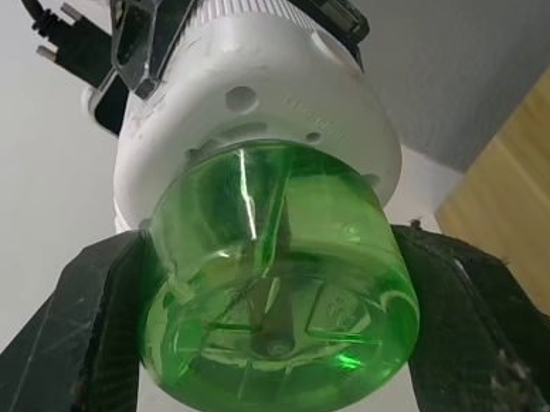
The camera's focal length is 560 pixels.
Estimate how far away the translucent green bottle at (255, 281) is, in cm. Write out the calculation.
Actual span ≈ 3.8 cm
Edge pixels: (146, 281), (408, 281)
Apparent span = 408 − 146 = 262 px
Depth = focal length × actual span ÷ apparent span = 560 × 3.8 ÷ 262 = 8.1 cm
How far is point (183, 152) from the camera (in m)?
0.107
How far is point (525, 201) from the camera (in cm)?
46.7
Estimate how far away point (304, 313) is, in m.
0.083
